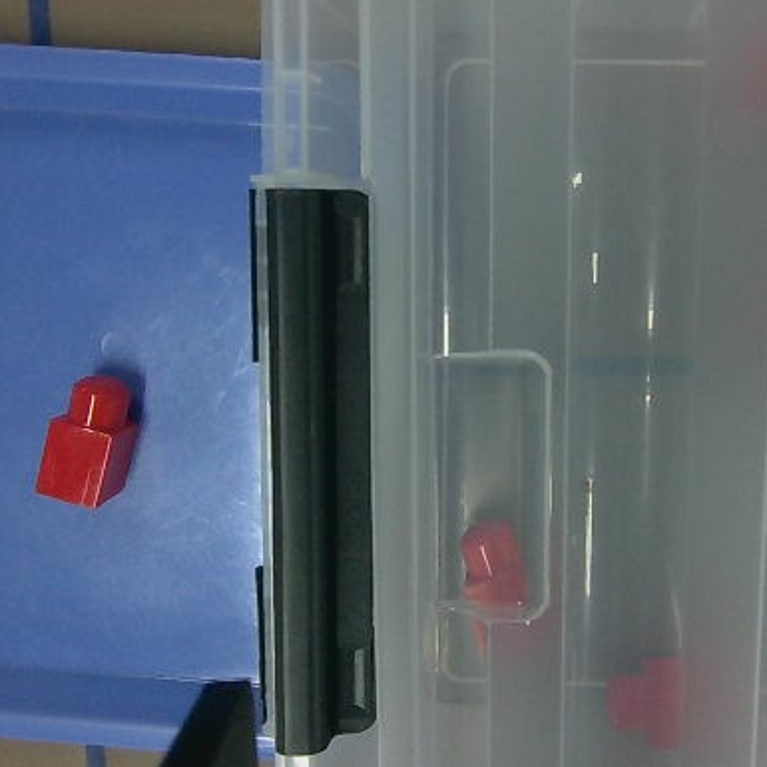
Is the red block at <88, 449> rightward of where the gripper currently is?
No
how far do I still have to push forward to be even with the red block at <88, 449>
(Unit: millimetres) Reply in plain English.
Along where the gripper points, the separation between its tips and the red block at <88, 449> is 266 millimeters.
